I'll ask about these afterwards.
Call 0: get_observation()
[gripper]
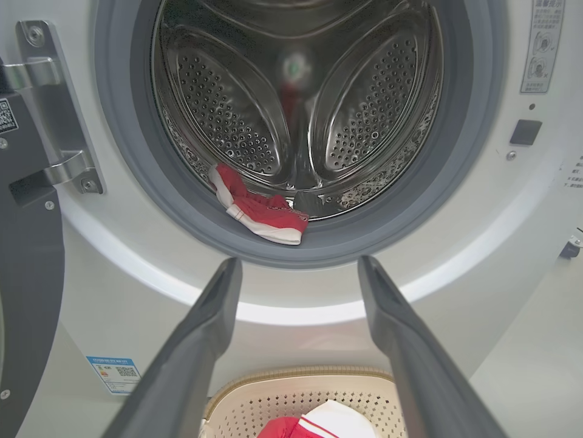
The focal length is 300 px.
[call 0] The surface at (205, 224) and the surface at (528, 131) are 0.30 metres apart.
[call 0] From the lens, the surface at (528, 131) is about 0.25 metres away.
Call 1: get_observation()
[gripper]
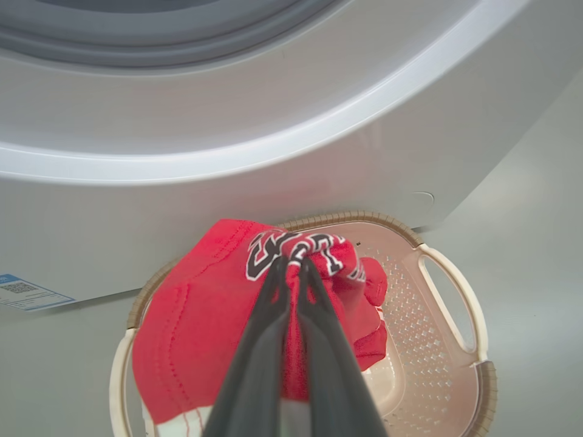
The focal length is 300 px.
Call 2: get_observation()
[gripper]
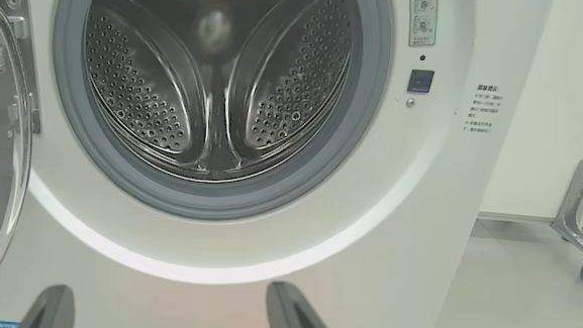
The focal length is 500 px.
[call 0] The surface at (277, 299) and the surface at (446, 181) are 0.22 metres apart.
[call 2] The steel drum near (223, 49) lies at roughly 0.58 metres from the camera.
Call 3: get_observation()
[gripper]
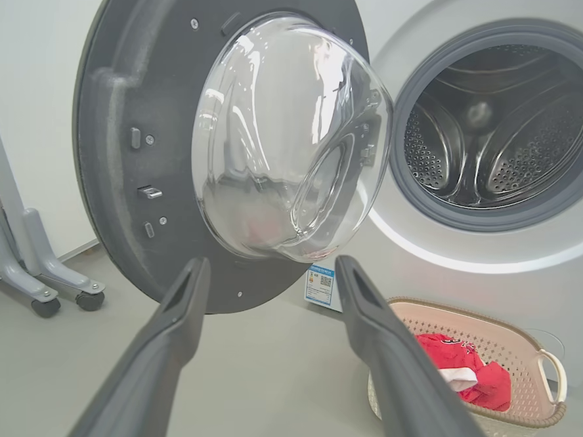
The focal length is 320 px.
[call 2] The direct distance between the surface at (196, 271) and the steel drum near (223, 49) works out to 0.25 metres.
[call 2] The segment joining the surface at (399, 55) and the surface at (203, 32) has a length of 0.20 metres.
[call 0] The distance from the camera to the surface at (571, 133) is 0.23 metres.
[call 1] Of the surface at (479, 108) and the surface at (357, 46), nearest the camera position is the surface at (357, 46).
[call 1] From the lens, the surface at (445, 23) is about 0.18 metres away.
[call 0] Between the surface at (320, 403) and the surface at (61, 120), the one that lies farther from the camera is the surface at (320, 403).
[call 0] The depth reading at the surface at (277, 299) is 0.35 metres.
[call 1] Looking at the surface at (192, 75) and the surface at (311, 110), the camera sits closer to the surface at (192, 75).
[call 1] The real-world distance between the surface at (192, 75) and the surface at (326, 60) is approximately 0.08 metres.
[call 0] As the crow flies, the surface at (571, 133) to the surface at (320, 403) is 0.42 metres.
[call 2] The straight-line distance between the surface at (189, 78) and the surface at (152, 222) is 0.17 metres.
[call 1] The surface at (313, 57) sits 0.19 metres from the camera.
